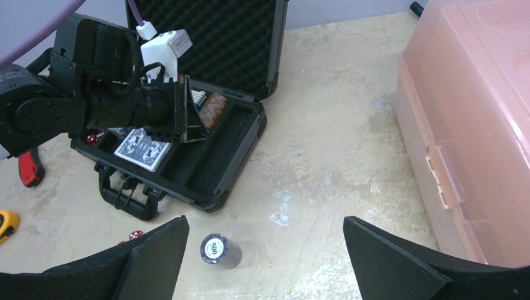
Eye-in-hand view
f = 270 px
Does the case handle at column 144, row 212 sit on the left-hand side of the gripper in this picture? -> Yep
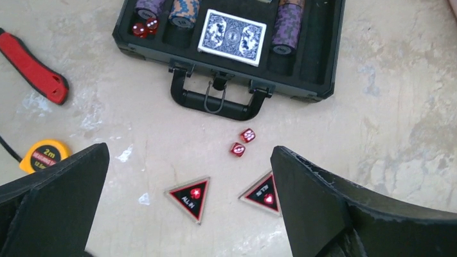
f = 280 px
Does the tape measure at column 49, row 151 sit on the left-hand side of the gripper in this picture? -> Yep
